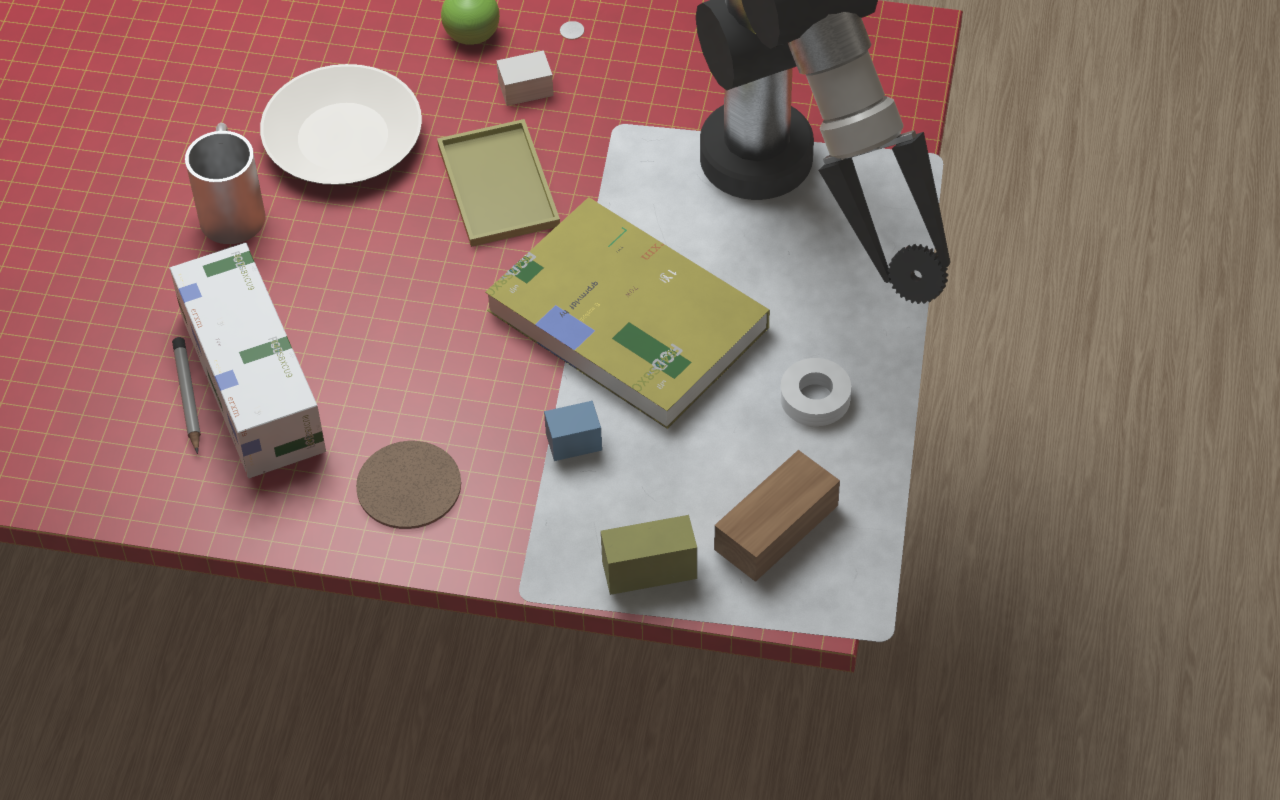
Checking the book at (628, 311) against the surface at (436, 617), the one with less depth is the book at (628, 311).
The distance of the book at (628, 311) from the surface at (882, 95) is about 0.4 m.
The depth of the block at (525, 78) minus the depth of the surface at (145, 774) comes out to -0.4 m.
